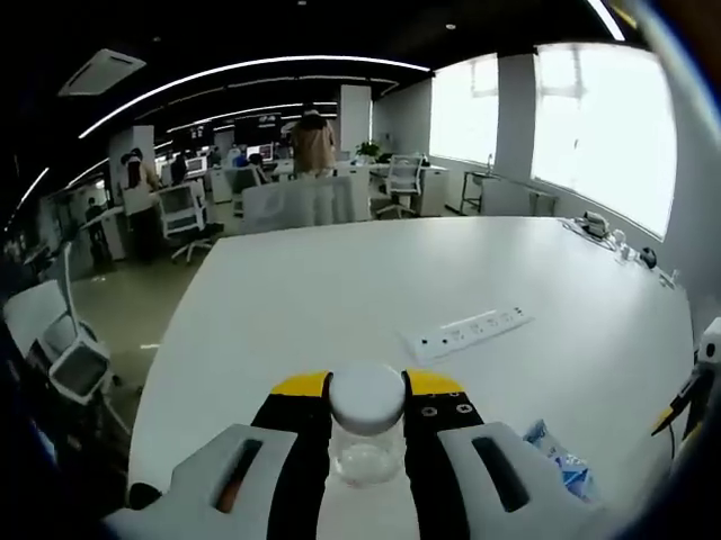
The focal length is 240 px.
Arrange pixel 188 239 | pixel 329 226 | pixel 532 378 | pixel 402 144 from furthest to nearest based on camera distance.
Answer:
1. pixel 402 144
2. pixel 188 239
3. pixel 329 226
4. pixel 532 378

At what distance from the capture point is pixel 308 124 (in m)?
2.014

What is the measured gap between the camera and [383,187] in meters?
3.202

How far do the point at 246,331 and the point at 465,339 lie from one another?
0.366 m

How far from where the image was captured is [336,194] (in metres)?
0.891

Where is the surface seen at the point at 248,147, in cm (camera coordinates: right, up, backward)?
(-152.7, 153.3, -250.4)

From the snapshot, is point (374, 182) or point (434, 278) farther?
point (374, 182)

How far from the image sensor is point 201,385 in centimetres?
24.8

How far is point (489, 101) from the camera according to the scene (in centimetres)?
243.0

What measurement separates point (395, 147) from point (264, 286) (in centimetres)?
556.9

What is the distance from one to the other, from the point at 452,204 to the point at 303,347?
12.447ft

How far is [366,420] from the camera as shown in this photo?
82mm

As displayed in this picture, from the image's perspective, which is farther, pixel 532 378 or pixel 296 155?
pixel 296 155

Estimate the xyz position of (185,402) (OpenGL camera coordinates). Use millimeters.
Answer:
(-253, -187, -216)

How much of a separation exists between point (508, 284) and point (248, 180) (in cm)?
244.6

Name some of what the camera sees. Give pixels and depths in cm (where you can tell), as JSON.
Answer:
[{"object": "white power strip", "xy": [468, 332], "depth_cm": 36.6}, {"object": "white table", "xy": [338, 281], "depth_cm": 49.9}, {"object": "small clear jar", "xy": [366, 433]}, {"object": "tissue pack", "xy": [560, 456]}]

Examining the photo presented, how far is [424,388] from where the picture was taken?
0.088 m

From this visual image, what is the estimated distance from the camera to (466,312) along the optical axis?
0.413 meters
